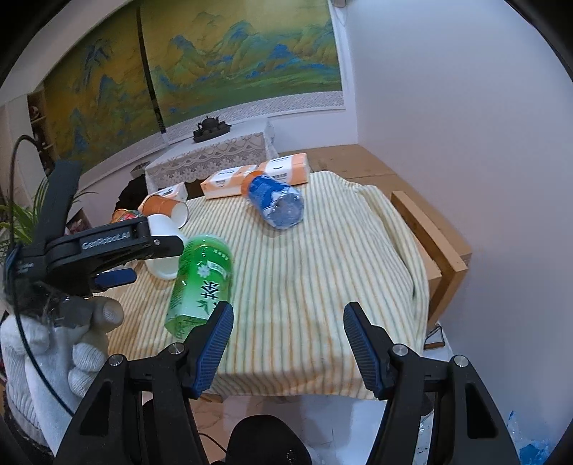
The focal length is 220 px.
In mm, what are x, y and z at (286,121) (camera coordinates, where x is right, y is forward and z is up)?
(-5, 1562, 1010)

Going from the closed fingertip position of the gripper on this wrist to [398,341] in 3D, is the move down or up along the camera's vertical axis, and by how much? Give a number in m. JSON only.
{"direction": "down", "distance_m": 0.052}

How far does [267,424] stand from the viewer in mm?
305

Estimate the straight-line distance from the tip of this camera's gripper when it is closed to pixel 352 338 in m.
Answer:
0.05

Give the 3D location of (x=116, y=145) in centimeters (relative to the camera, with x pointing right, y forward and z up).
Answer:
(-158.0, 142.4, 94.9)

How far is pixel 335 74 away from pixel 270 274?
1761 millimetres

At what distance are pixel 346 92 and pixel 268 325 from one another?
6.011 ft

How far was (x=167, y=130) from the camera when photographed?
4.825ft

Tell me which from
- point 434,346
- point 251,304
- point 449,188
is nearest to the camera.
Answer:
point 251,304

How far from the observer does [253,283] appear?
0.27 meters

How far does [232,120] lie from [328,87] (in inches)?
31.90

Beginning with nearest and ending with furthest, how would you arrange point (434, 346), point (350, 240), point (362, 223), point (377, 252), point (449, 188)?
1. point (377, 252)
2. point (350, 240)
3. point (362, 223)
4. point (449, 188)
5. point (434, 346)

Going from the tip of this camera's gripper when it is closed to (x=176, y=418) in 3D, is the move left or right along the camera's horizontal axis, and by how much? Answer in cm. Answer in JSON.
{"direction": "left", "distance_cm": 3.2}

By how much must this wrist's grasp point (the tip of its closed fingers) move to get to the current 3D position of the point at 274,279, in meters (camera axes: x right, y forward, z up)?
(-0.016, 0.141, -0.003)

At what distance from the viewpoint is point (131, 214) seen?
31.6 cm

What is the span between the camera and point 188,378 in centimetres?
6.2

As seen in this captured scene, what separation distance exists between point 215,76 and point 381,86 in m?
1.20

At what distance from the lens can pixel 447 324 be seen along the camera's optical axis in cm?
80.3

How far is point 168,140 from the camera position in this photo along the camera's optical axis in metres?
1.53

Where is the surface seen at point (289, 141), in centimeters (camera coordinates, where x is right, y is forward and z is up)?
(1.8, 167.8, 87.4)

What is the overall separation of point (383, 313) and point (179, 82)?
6.427ft

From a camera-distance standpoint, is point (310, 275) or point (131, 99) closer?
point (310, 275)

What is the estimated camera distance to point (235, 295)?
0.26 metres

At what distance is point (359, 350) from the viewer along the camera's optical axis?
0.09m

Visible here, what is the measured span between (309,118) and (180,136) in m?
1.08

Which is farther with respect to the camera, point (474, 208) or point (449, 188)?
point (449, 188)

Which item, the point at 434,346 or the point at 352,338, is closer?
the point at 352,338
